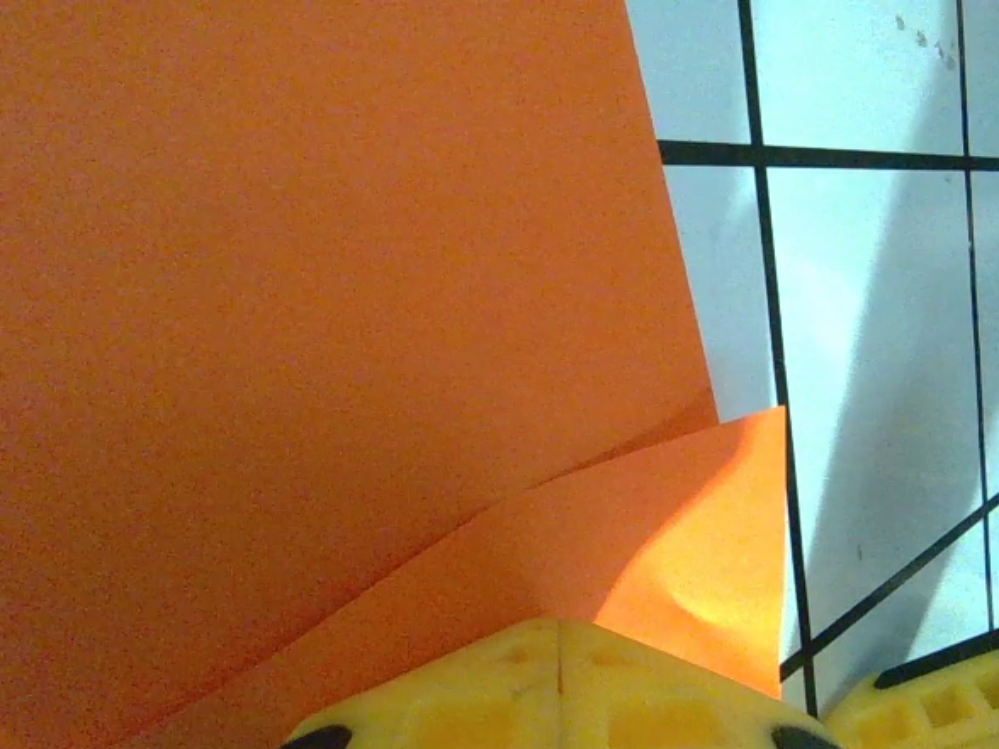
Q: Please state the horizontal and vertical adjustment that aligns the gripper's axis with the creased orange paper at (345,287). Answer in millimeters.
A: 24 mm to the left, 51 mm up
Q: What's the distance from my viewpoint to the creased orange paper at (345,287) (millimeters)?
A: About 76 mm
